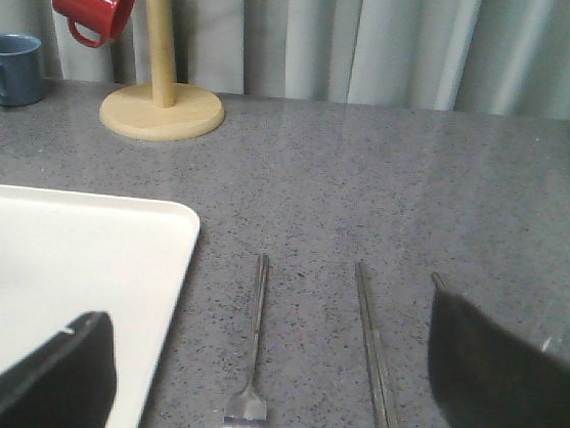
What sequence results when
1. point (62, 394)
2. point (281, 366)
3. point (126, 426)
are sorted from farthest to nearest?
1. point (281, 366)
2. point (126, 426)
3. point (62, 394)

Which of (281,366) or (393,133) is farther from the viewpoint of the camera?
(393,133)

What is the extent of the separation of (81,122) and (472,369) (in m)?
0.577

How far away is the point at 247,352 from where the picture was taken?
1.109 ft

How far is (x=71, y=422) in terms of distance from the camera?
0.300ft

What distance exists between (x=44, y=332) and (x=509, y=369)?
322mm

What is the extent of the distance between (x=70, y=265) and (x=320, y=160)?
0.287 metres

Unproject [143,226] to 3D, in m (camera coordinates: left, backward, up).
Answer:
(0.122, -0.433, -0.011)

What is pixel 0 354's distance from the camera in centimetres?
31.8

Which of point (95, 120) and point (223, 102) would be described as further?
point (223, 102)

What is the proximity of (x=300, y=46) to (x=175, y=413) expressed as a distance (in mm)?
500

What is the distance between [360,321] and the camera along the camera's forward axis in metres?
0.370

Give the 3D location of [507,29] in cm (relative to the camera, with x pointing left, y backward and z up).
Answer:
(-27.9, -64.9, 23.3)

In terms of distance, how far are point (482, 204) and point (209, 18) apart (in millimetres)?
395

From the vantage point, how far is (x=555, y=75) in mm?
681

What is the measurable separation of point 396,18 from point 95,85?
403 mm

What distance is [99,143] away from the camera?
0.549 meters

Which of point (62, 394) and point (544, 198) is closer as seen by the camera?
point (62, 394)

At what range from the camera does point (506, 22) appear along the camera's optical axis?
2.113ft

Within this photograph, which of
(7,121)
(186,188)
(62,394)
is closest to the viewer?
(62,394)

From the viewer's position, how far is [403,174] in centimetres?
54.8

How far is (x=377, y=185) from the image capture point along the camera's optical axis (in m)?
0.524

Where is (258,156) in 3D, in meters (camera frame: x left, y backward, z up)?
(0.029, -0.555, 0.064)
